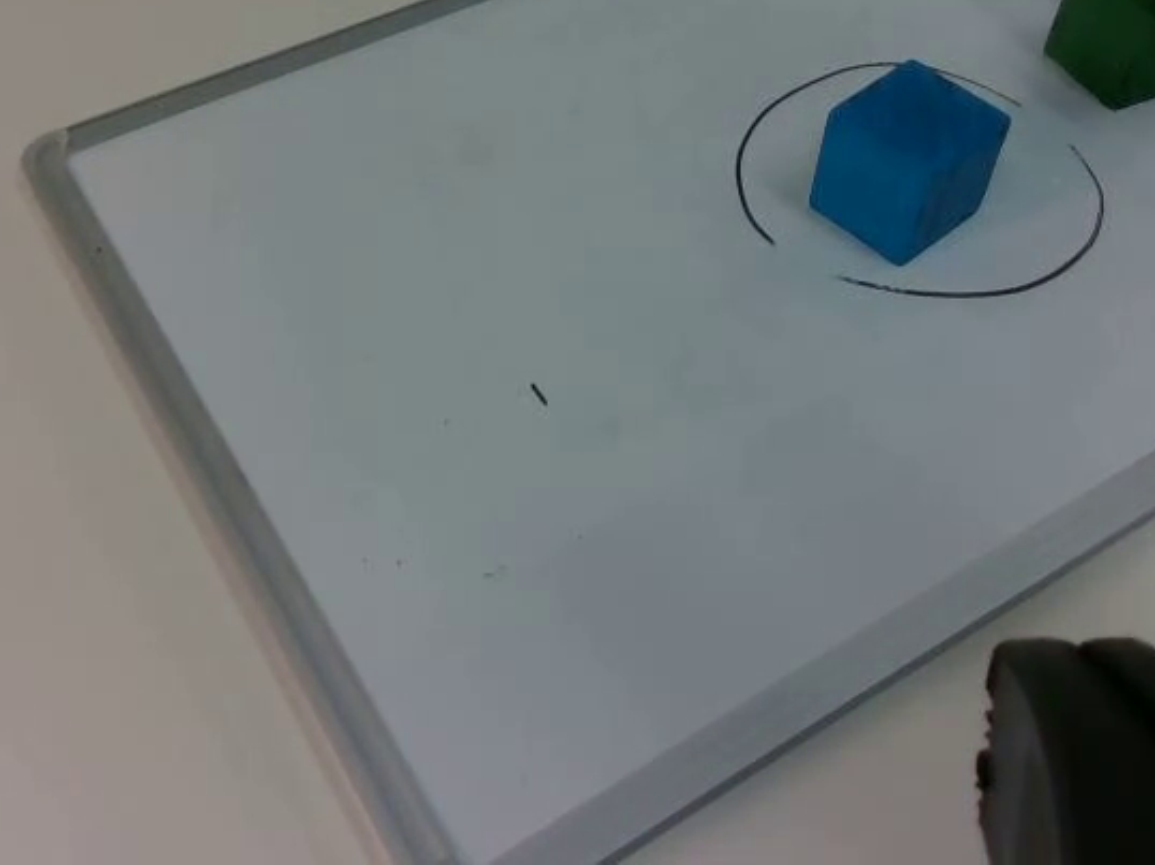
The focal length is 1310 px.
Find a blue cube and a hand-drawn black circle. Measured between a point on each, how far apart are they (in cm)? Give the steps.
Blue cube: at (909, 164), depth ≈ 48.7 cm
Hand-drawn black circle: at (937, 292), depth ≈ 51.4 cm
Difference across the image ≈ 4.9 cm
Depth difference = 51.4 - 48.7 = 2.7 cm
Distance = √(difference across the image² + depth difference²) = √(4.9² + 2.7²) = 5.6 cm
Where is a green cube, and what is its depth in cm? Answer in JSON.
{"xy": [1134, 18], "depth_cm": 56.4}
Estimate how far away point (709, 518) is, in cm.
44.8
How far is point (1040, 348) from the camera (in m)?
0.50
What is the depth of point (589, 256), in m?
0.53
